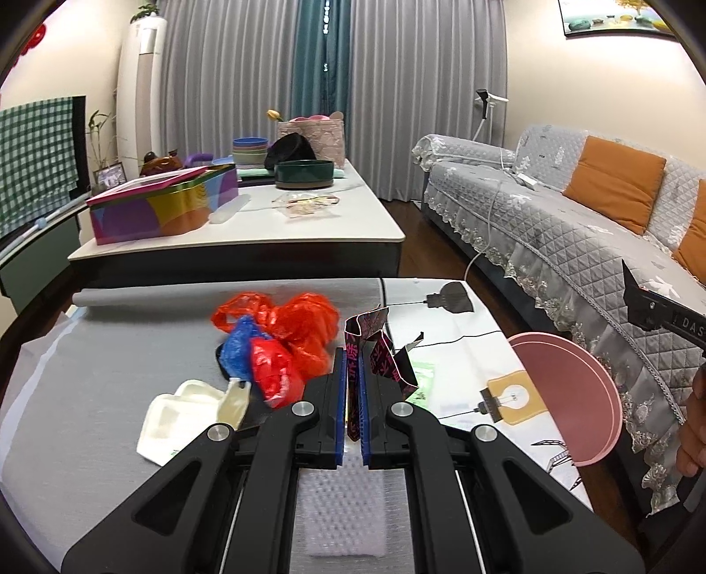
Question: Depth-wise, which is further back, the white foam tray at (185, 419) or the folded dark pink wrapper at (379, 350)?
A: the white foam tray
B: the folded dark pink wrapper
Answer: A: the white foam tray

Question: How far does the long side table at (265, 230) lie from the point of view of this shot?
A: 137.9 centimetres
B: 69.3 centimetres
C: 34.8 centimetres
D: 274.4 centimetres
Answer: C: 34.8 centimetres

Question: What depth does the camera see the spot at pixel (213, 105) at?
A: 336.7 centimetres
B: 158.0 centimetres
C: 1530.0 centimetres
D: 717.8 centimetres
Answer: B: 158.0 centimetres

